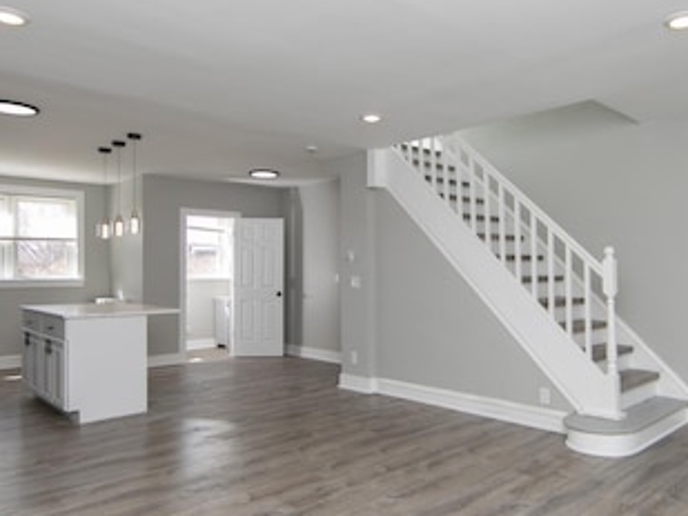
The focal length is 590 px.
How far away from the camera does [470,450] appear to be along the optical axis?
4.14 meters

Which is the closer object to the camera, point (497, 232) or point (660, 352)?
point (660, 352)

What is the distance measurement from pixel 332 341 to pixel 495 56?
574 cm

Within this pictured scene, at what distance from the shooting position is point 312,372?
7.55 m

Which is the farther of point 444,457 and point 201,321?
point 201,321

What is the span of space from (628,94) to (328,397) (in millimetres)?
3955

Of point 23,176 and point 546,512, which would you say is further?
point 23,176

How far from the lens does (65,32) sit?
3.24m

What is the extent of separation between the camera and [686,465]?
3.61 meters

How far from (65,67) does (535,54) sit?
2.82 meters

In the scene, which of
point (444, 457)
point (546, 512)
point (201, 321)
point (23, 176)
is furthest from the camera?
point (201, 321)

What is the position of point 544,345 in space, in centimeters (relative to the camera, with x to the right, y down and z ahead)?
(168, 73, 470)

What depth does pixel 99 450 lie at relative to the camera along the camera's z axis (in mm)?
4416

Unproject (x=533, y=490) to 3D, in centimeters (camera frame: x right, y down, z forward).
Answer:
(113, 137, 334)

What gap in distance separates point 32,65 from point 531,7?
9.67 feet

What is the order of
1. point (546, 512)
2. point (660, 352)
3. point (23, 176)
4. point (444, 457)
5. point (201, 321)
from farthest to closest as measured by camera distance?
1. point (201, 321)
2. point (23, 176)
3. point (660, 352)
4. point (444, 457)
5. point (546, 512)

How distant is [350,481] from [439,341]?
87.3 inches

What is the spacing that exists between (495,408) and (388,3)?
3.58m

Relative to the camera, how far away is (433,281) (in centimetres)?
562

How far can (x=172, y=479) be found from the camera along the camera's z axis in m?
3.75

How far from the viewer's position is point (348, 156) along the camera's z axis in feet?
21.2

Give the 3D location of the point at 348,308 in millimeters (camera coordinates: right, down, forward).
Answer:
(95, 556, 6509)

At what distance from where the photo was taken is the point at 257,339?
896 cm
